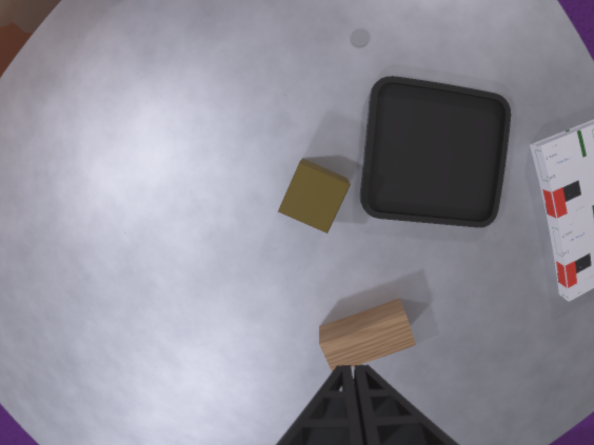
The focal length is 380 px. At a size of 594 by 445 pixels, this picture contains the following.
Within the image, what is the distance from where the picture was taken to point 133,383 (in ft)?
1.620

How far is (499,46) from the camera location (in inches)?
14.03

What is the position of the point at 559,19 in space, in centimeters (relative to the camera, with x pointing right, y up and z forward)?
(31.6, 24.7, 33.9)

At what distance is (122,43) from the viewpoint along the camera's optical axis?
0.383 metres

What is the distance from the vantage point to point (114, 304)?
0.463 meters

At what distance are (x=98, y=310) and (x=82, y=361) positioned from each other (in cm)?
10.8

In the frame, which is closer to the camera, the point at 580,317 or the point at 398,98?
the point at 398,98

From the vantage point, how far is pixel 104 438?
53.3cm

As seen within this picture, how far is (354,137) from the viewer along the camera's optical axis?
0.394 meters

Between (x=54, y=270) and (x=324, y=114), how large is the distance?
1.372 feet

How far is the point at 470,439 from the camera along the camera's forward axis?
0.484 m

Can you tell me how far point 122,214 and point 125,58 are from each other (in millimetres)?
186

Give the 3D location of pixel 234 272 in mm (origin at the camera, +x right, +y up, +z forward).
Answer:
(-73, -59, 439)

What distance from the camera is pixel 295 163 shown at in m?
0.405

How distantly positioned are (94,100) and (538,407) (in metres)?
0.764
